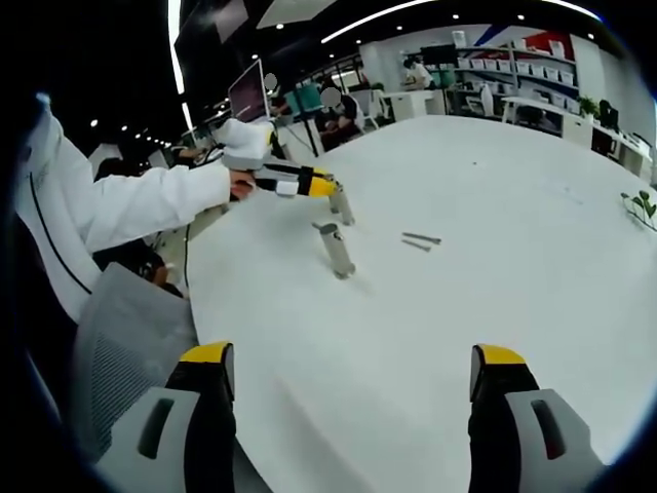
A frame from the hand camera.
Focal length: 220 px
Input: distance the point at (x=515, y=324) and the point at (x=333, y=395)
[cm]
Output: 17.4 cm.
Input: Depth estimate for the point at (x=515, y=324), please. [cm]
Output: 14.2 cm.
Input: What's the depth of the point at (x=382, y=408) in this frame? [cm]
Output: 13.4 cm.
Input: In terms of depth, which comes first from the camera: the point at (x=407, y=308) or the point at (x=247, y=323)?
Output: The point at (x=407, y=308).
